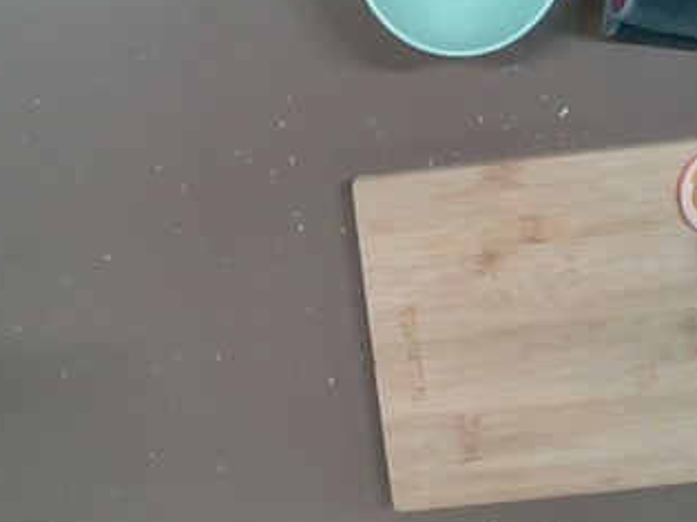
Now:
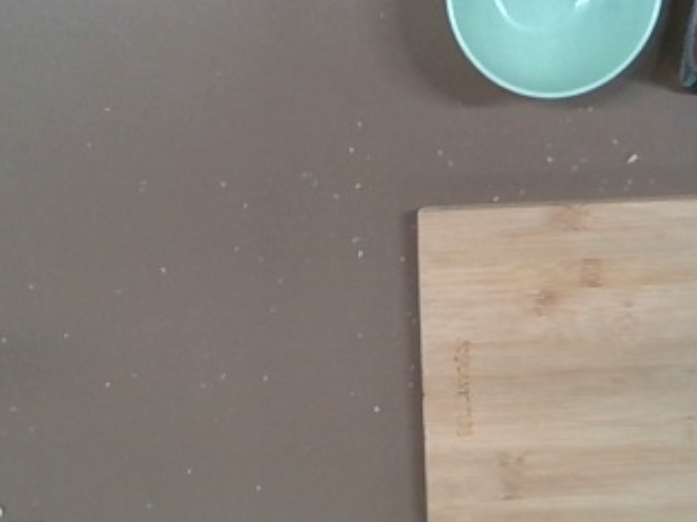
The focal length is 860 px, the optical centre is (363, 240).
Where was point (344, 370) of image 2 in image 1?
[295, 345]
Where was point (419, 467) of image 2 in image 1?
[378, 436]
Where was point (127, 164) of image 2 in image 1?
[62, 155]
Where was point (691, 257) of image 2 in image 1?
[629, 207]
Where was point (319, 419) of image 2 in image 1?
[275, 395]
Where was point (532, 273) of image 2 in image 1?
[471, 234]
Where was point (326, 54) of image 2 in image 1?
[248, 30]
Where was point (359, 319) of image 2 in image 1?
[305, 293]
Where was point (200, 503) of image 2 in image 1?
[165, 486]
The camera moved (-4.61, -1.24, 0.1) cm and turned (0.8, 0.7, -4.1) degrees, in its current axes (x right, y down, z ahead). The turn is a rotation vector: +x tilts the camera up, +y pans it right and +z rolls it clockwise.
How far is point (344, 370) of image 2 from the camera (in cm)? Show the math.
In image 1: (295, 345)
Lens distortion: small
With the camera's turn undone = (295, 345) rotated by (-0.8, -0.7, 4.1) degrees = (277, 352)
Disparity in x = 277 - 344 = -67 px
Pixels from centre = 277 - 363 = -86 px
Depth = (focal length × move right - pixels from centre × move ahead) / disparity = (860 × (-4.61) - (-86) × 0.1) / (-67) = (-3964.6 - (-8.6)) / (-67) = -3956 / (-67) = 59.0 cm
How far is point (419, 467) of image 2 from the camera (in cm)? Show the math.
In image 1: (378, 436)
Lens distortion: small
With the camera's turn undone = (378, 436) rotated by (-0.8, -0.7, 4.1) degrees = (353, 449)
Disparity in x = 353 - 419 = -66 px
Pixels from centre = 353 - 363 = -10 px
Depth = (focal length × move right - pixels from centre × move ahead) / disparity = (860 × (-4.61) - (-10) × 0.1) / (-66) = (-3964.6 - (-1)) / (-66) = -3963.6 / (-66) = 60.1 cm
